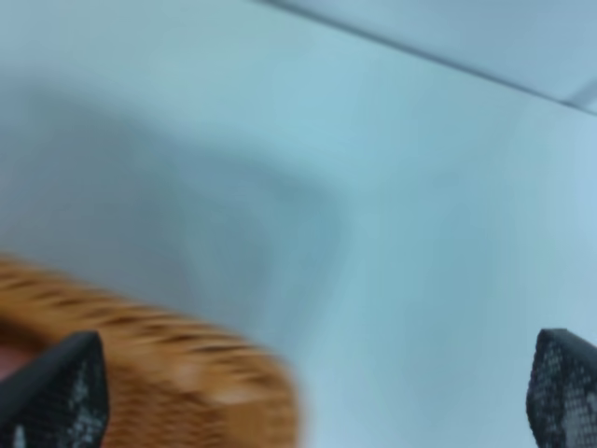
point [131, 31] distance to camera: 34 cm
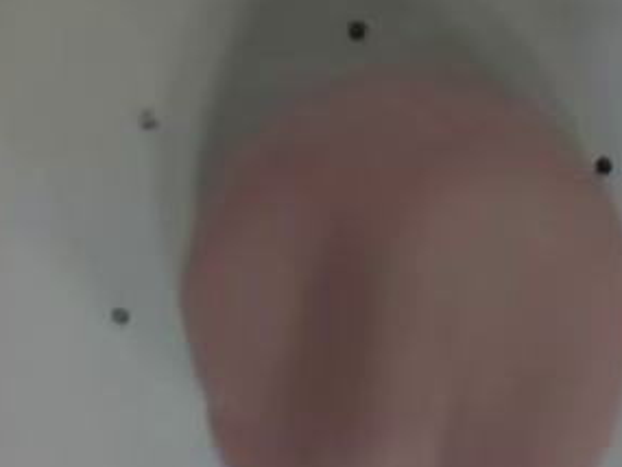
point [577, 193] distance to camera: 18 cm
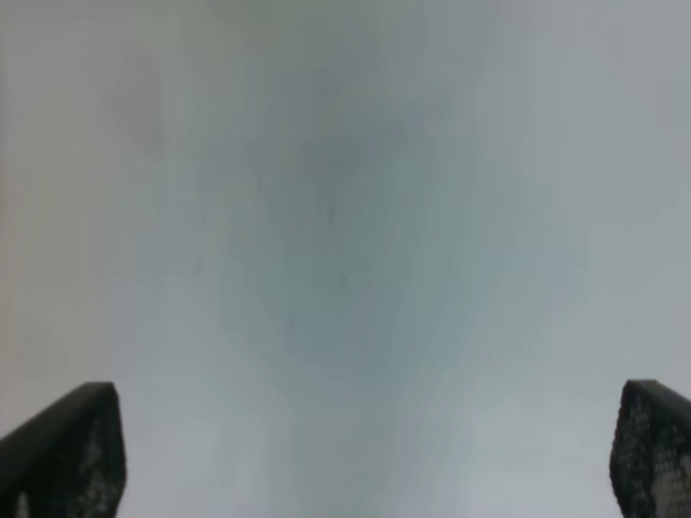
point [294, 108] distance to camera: 35 cm
